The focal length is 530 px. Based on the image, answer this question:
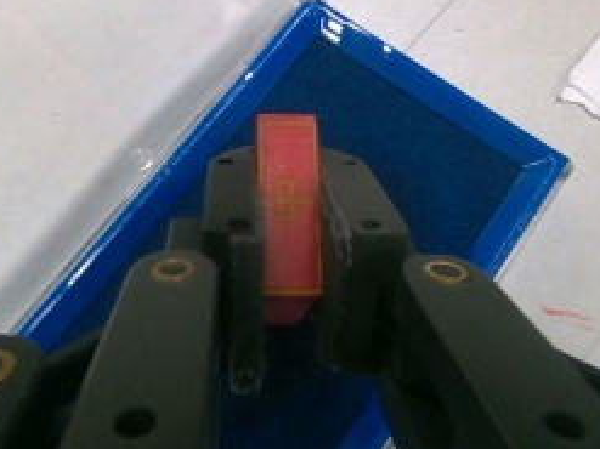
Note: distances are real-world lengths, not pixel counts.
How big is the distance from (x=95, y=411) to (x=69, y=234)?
0.324 feet

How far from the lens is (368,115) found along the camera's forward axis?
0.472 ft

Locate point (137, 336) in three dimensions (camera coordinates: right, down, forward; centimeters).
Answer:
(-2.0, 1.4, 6.4)

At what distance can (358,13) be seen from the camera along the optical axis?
6.70 inches

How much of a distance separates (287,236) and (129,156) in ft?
0.23

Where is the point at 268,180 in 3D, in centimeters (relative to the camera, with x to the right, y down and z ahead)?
(-0.6, -0.9, 10.5)

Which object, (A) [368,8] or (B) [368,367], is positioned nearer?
(B) [368,367]

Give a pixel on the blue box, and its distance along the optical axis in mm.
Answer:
(470,158), 143 mm

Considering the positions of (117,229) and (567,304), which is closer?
(117,229)

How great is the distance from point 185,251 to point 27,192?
0.277ft

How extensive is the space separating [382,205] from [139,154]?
8.3 centimetres

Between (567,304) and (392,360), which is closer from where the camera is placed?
(392,360)

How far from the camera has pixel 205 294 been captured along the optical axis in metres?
0.07

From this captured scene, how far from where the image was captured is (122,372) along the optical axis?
5.8cm

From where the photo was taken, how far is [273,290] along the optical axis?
0.10 metres

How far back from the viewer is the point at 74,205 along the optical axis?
0.14 meters

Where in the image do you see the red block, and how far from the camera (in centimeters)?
(290, 212), 10.4 centimeters

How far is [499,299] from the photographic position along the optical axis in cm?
7.6

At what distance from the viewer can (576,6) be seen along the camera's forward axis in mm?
179
